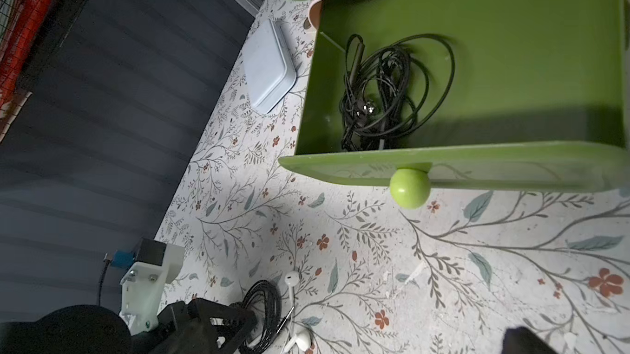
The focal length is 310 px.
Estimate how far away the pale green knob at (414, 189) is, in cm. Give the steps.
True span ≈ 2.3 cm
Edge pixels: (389, 186), (430, 191)
Span in pixels = √((430 − 389)² + (191 − 186)²) = 41 px
Depth = focal length × true span ÷ span in pixels = 310 × 2.3 ÷ 41 = 17.4 cm
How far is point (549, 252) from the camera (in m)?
0.21
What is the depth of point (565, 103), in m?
0.17
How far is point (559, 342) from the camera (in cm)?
19.4
